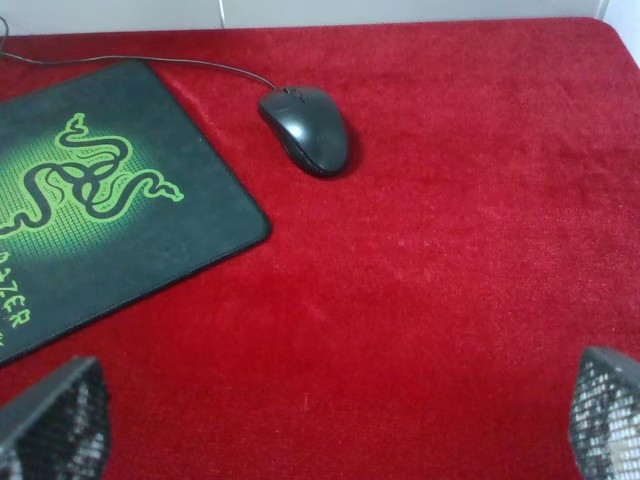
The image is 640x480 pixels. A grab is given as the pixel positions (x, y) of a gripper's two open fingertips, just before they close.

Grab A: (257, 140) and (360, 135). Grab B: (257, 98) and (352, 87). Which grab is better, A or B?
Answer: A

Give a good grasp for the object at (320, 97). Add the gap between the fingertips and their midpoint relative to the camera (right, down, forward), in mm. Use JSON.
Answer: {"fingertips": [[268, 148], [347, 118]], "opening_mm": 79, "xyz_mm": [-11, -94, 530]}

